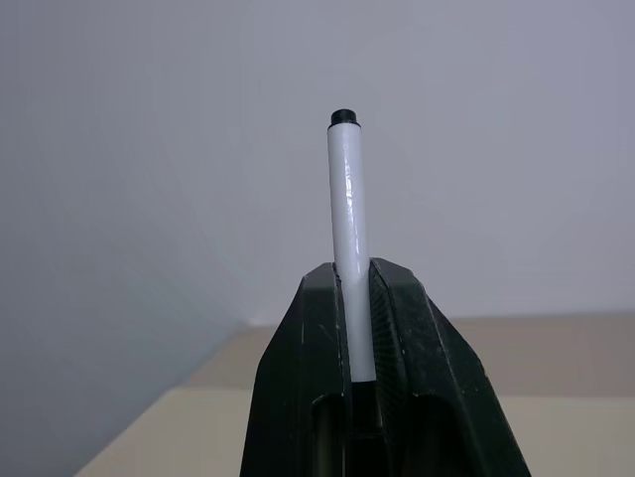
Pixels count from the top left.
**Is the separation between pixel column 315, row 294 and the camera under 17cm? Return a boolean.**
True

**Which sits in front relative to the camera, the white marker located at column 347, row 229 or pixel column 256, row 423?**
Pixel column 256, row 423.

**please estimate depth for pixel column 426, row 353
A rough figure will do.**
6cm.

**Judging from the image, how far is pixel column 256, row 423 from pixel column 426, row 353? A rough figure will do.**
3cm.

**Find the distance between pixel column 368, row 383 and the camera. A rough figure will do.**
8cm.

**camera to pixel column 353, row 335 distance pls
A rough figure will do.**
8cm.

